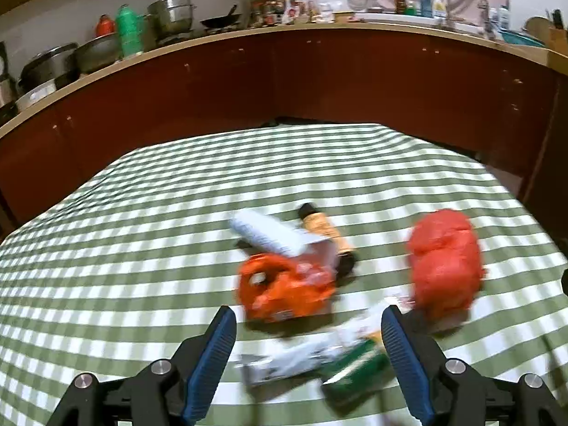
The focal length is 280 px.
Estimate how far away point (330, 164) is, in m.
0.34
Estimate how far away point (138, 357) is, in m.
0.16
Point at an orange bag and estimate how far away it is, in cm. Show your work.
Position in the image: (292, 289)
Opposite edges: (238, 285), (333, 292)
Apparent size = √((333 - 238)² + (292 - 285)²) = 95 px
Actual size ≈ 6.0 cm
Depth = focal length × actual size / apparent size = 280 × 6.0 / 95 = 17.7 cm
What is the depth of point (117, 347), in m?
0.17
